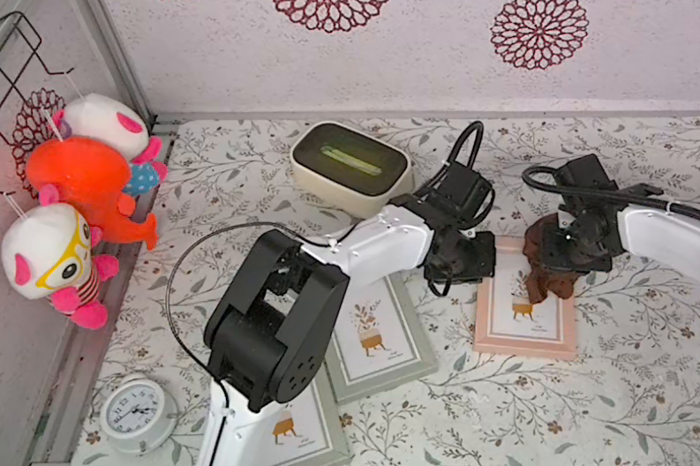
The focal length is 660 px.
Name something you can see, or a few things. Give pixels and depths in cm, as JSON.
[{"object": "white alarm clock", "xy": [139, 413], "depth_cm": 84.7}, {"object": "cream tissue box", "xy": [334, 168], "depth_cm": 107.9}, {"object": "white pink plush toy", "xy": [105, 119], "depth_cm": 95.8}]
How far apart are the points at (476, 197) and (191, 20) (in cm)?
61.8
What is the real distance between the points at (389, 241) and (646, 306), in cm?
50.2
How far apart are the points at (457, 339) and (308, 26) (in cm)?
58.4
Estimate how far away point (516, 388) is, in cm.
90.7
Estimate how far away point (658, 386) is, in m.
0.91
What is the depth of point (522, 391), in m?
0.91
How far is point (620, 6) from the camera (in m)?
1.11
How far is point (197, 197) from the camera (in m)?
1.13
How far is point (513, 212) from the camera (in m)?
1.10
